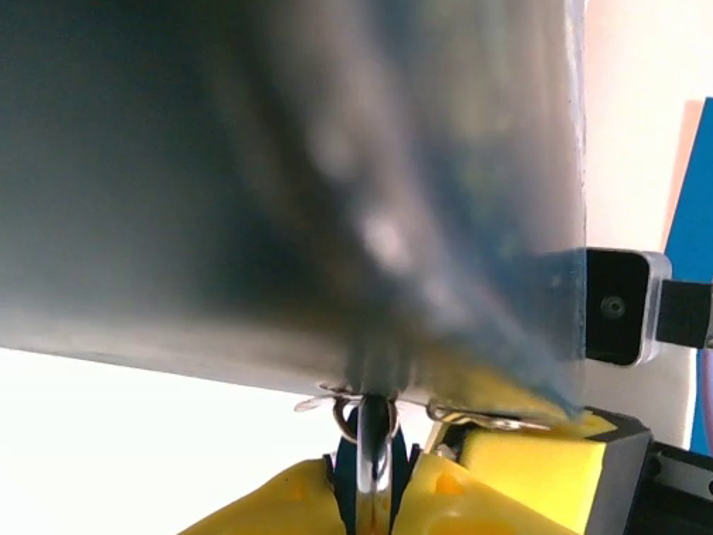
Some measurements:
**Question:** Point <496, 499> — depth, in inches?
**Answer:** 2.9

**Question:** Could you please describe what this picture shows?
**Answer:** A close-up view from a gripper shows yellow fingertips at a metal clip on the edge of a large, shiny, partly see-through item, with a black and silver device and a yellow and black object to the right.

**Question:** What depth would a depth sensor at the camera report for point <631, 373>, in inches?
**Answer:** 7.8

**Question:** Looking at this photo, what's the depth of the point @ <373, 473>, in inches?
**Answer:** 3.0

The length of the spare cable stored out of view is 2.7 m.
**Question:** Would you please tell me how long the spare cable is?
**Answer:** The spare cable is 2.7 m long.

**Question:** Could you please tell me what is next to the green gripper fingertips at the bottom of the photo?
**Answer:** The gripper fingertips are actually yellow, and a shiny metal clip is between them.

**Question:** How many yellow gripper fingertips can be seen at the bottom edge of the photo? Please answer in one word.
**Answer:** Two

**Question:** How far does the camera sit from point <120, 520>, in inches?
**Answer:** 5.7

